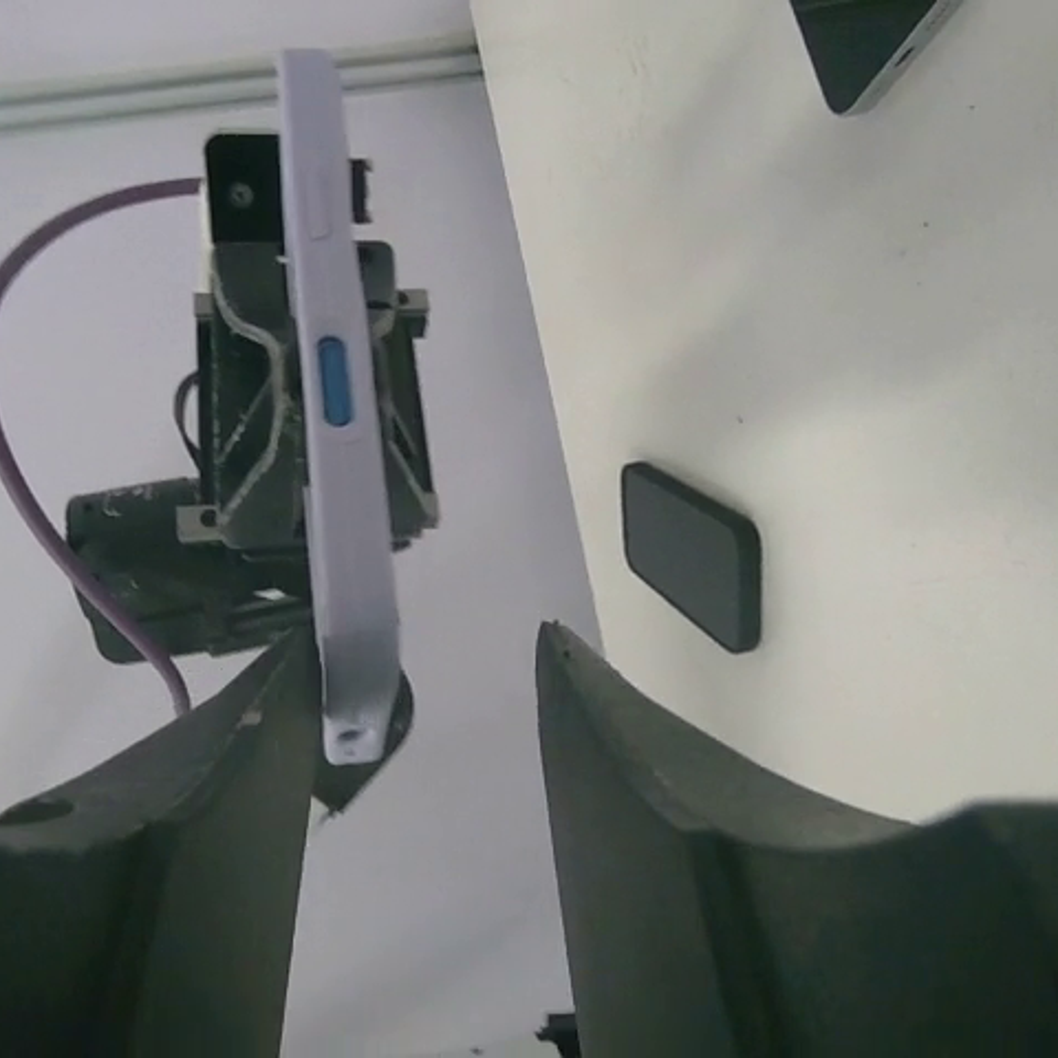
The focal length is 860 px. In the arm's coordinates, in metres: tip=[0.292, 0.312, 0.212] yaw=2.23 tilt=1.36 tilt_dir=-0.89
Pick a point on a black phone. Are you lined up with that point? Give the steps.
Black phone: at (862, 42)
Spot straight below the gripper: right of the image
Offset right in the image ≈ -0.189 m
Offset up in the image ≈ 0.010 m
Image right, in the arm's axes = (cos(yaw), sin(yaw)) = (cos(2.23), sin(2.23)) = (-0.612, 0.790)
Image up, in the arm's axes = (-sin(yaw), cos(yaw)) = (-0.790, -0.612)
Move = offset right · image right + offset up · image up = -0.189 · (-0.612, 0.790) + 0.010 · (-0.790, -0.612) = (0.108, -0.155) m
Goal = tip + move = (0.292, 0.312) + (0.108, -0.155) = (0.400, 0.157) m
Distance to move = √(0.108² + (-0.155)²) = 0.189 m
Lined up (within 0.02 m)? 0.189 ≥ 0.02, so no
